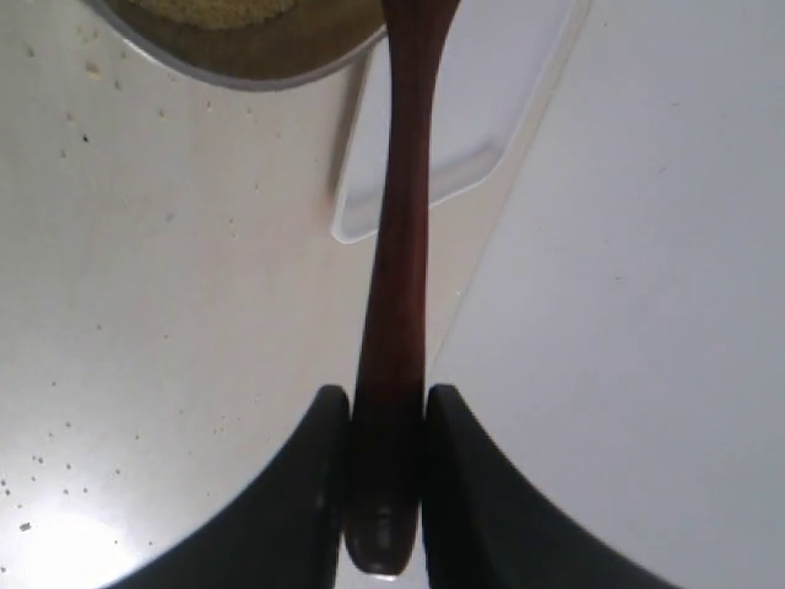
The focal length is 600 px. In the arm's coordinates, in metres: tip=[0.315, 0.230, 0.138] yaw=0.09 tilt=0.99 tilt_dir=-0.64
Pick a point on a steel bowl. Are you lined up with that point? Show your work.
Steel bowl: at (256, 61)
Spot straight below the gripper: (1, 91)
Offset right in the image ≈ 0.049 m
Offset up in the image ≈ 0.015 m
Image right, in the arm's axes = (cos(yaw), sin(yaw)) = (cos(0.09), sin(0.09)) = (0.996, 0.090)
Image up, in the arm's axes = (-sin(yaw), cos(yaw)) = (-0.090, 0.996)
Move = offset right × image right + offset up × image up = 0.049 × (0.996, 0.090) + 0.015 × (-0.090, 0.996) = (0.047, 0.019) m
Target = tip + move = (0.315, 0.230) + (0.047, 0.019) = (0.362, 0.249) m
Length of the move = √(0.047² + 0.019²) = 0.051 m
Lined up (within 0.02 m)? 0.051 ≥ 0.02, so no
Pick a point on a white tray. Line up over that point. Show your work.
White tray: at (492, 87)
Spot straight below the gripper: (1, 91)
Offset right in the image ≈ 0.268 m
Offset up in the image ≈ -0.143 m
Image right, in the arm's axes = (cos(yaw), sin(yaw)) = (cos(0.09), sin(0.09)) = (0.996, 0.090)
Image up, in the arm's axes = (-sin(yaw), cos(yaw)) = (-0.090, 0.996)
Move = offset right × image right + offset up × image up = 0.268 × (0.996, 0.090) + (-0.143) × (-0.090, 0.996) = (0.280, -0.118) m
Target = tip + move = (0.315, 0.230) + (0.280, -0.118) = (0.595, 0.112) m
Length of the move = √(0.280² + (-0.118)²) = 0.304 m
Lined up already (within 0.02 m)? 0.304 ≥ 0.02, so no
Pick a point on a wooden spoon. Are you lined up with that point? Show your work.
Wooden spoon: at (399, 221)
Spot straight below the gripper: (1, 91)
Offset right in the image ≈ 0.023 m
Offset up in the image ≈ 0.030 m (measured in the arm's xy plane; from this camera angle, the point appears below the landing spot)
Image right, in the arm's axes = (cos(yaw), sin(yaw)) = (cos(0.09), sin(0.09)) = (0.996, 0.090)
Image up, in the arm's axes = (-sin(yaw), cos(yaw)) = (-0.090, 0.996)
Move = offset right × image right + offset up × image up = 0.023 × (0.996, 0.090) + 0.030 × (-0.090, 0.996) = (0.020, 0.032) m
Target = tip + move = (0.315, 0.230) + (0.020, 0.032) = (0.335, 0.262) m
Length of the move = √(0.020² + 0.032²) = 0.038 m
Lined up (within 0.02 m)? 0.038 ≥ 0.02, so no
